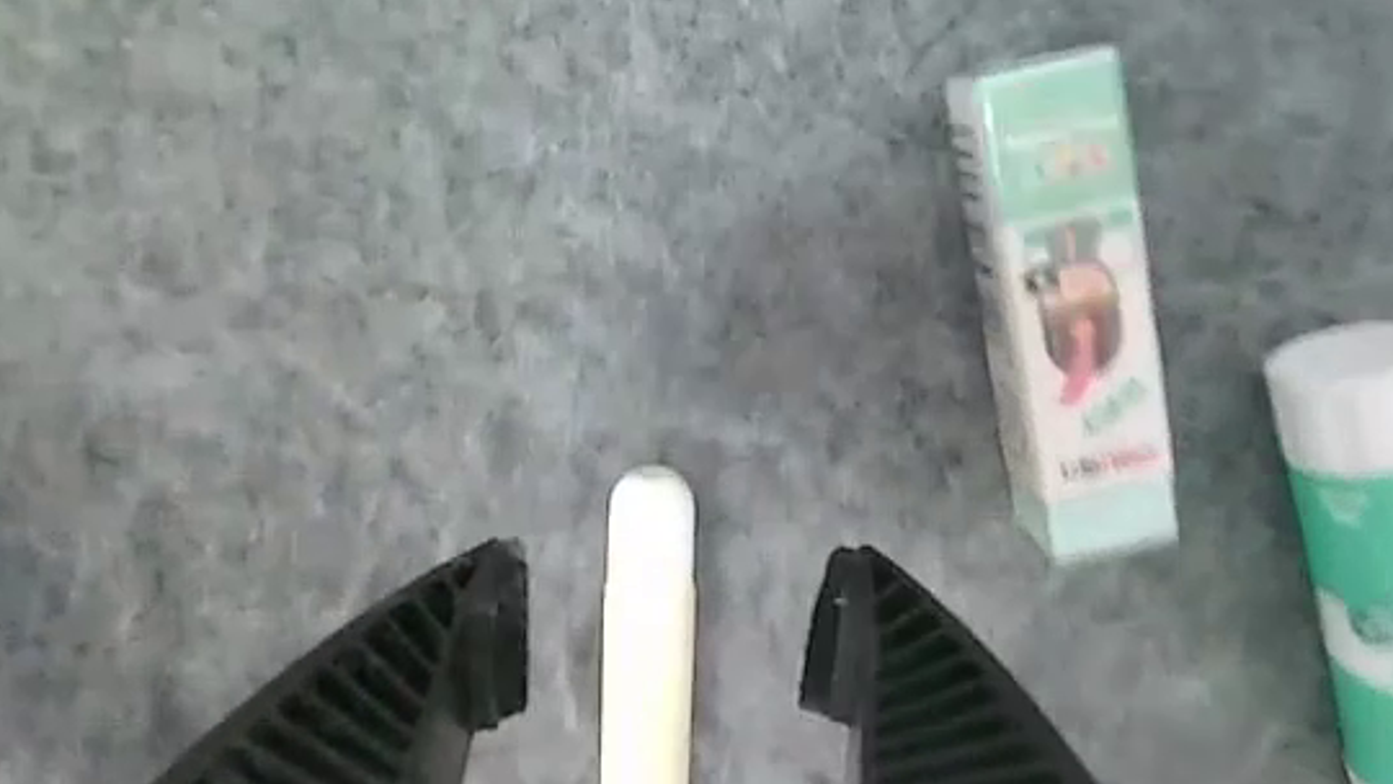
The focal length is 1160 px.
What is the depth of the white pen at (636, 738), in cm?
15.8
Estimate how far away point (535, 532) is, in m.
0.158
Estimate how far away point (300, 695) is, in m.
0.103
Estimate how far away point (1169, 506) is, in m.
0.143
